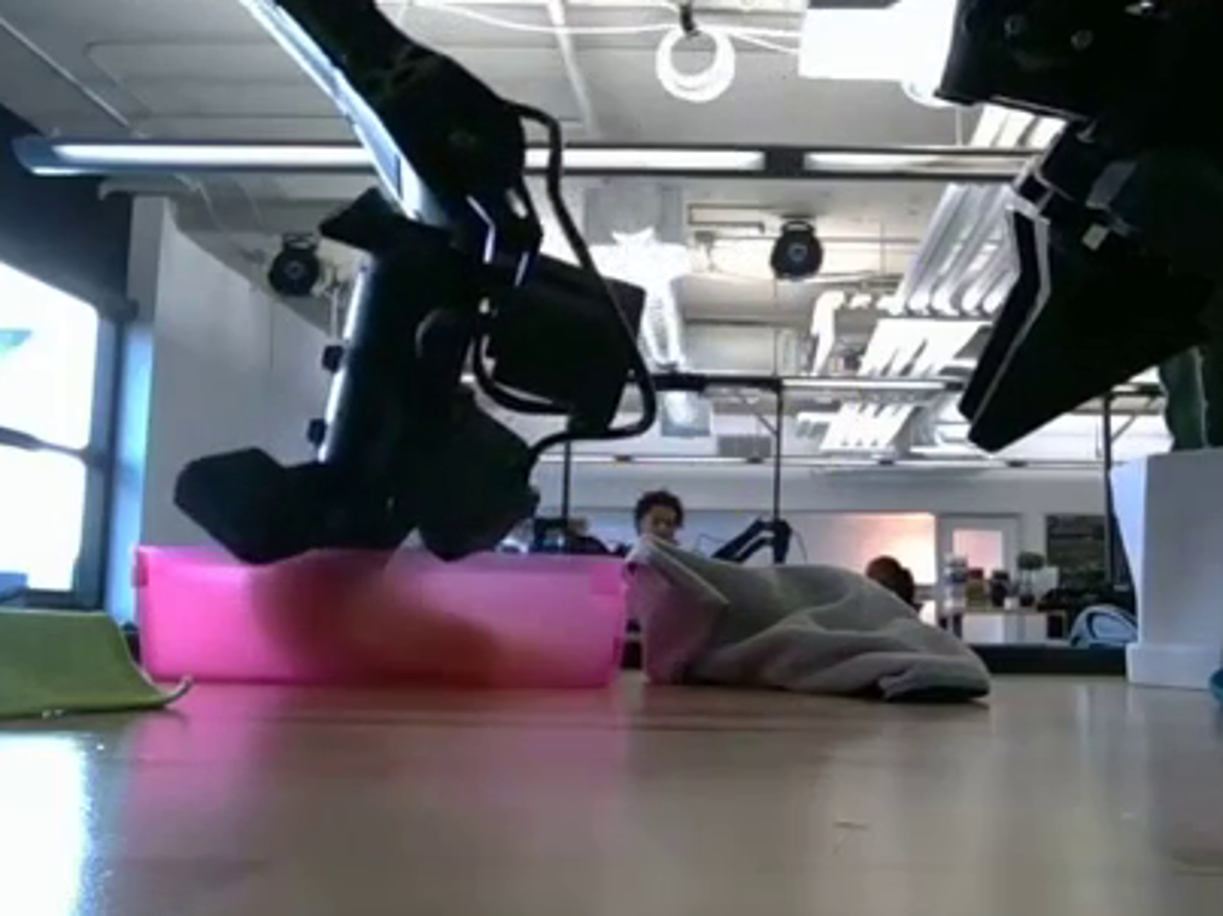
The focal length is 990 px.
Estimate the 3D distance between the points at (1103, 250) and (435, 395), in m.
0.32
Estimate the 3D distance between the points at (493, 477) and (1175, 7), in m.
0.34
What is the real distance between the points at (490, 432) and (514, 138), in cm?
17.0
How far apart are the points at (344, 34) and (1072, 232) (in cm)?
33.6
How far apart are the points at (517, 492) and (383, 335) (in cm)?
9.7
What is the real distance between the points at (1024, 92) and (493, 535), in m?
0.31
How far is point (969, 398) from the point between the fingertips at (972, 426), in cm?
1.8
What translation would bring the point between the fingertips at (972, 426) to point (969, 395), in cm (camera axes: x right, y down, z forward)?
0.2, -1.3, 1.3
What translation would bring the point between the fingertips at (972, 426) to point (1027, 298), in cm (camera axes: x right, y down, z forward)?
2.0, -4.6, 0.2
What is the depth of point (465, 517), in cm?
46.0
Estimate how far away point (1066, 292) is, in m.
0.30
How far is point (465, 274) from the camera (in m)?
0.46
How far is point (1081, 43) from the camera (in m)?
0.28
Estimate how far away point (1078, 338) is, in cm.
30.9
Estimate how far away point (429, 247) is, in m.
0.44
